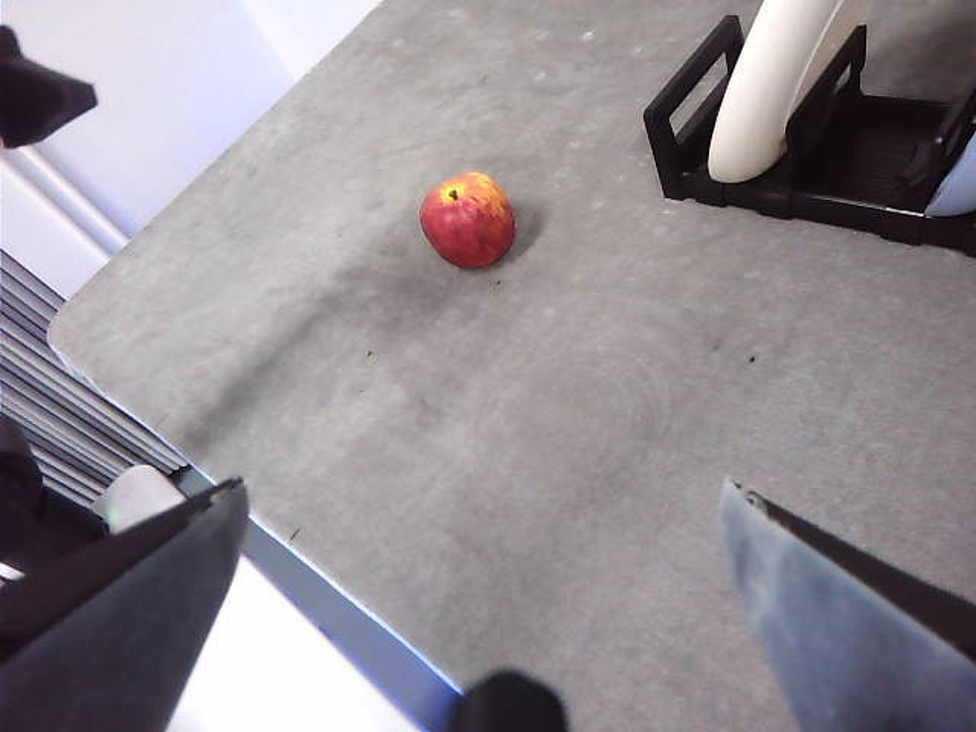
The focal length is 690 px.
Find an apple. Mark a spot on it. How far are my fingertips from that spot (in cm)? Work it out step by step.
Where the fingertips would meet: pixel (499, 496), depth ~ 13.4 cm
Apple: pixel (465, 214), depth ~ 53.1 cm
Ahead = object depth - fingertip depth = 53.1 - 13.4 = 39.7 cm
Right of the fingertips ~ -2.6 cm
Down from the fingertips ~ -14.2 cm
Straight-line distance = sqrt(ahead**2 + right**2 + down**2) = sqrt(39.7**2 + (-2.6)**2 + (-14.2)**2) = 42.2 cm
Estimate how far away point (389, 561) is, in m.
0.442
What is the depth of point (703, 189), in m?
0.512
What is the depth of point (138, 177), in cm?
142.5
